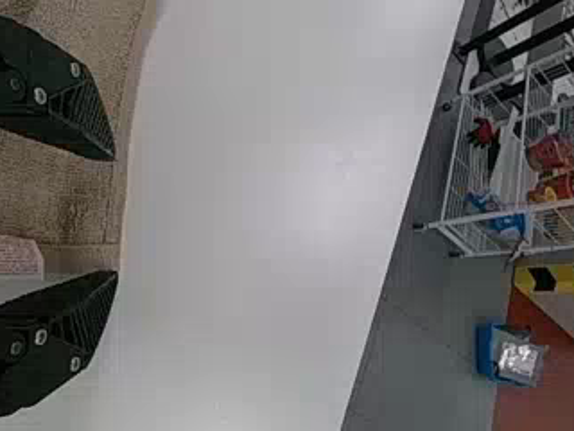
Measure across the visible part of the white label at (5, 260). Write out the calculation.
True span ≈ 1.9 cm
Endpoints: (5, 236), (5, 277)
Span in the image = 277 − 236 = 41 px
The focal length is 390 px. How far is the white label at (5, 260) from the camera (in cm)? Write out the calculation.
Distance = focal length × true span / span in the image = 390 × 1.9 / 41 = 18.1 cm
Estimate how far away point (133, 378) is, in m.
0.20
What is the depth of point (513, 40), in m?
2.34
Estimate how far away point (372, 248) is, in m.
0.30
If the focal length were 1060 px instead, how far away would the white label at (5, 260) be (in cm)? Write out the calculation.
Distance = focal length × true span / span in the image = 1060 × 1.9 / 41 = 49.1 cm
